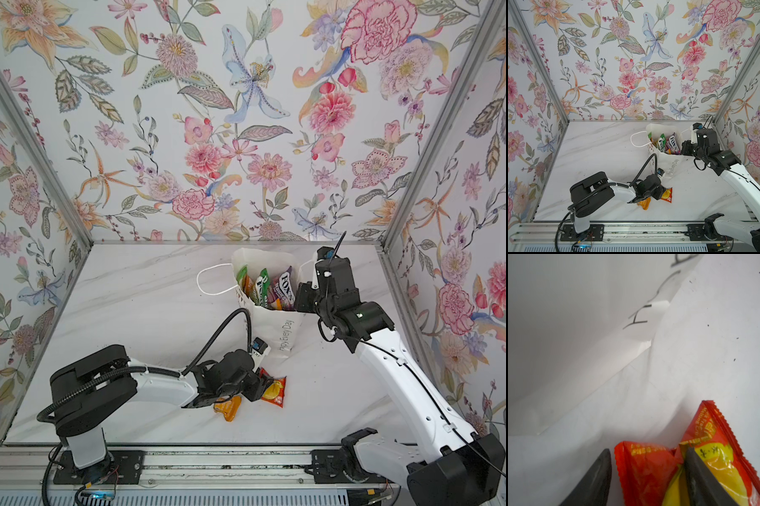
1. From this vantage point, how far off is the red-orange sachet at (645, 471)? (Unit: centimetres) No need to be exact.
approx. 8 centimetres
